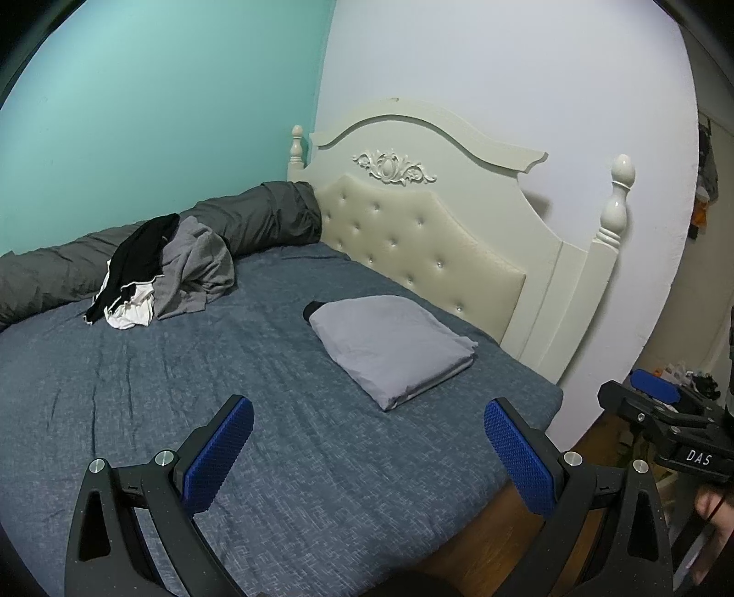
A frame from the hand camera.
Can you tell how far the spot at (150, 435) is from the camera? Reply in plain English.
From where the picture was taken, the spot at (150, 435) is about 0.382 m away.
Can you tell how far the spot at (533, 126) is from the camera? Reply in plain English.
From where the picture was taken, the spot at (533, 126) is about 0.538 m away.
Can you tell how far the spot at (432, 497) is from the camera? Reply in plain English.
From where the picture was taken, the spot at (432, 497) is about 0.363 m away.
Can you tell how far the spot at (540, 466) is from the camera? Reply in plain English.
From where the picture was taken, the spot at (540, 466) is about 0.070 m away.
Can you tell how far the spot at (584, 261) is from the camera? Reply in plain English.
From where the picture was taken, the spot at (584, 261) is about 0.490 m away.
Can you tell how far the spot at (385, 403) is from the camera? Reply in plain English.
From where the picture was taken, the spot at (385, 403) is about 0.515 m away.
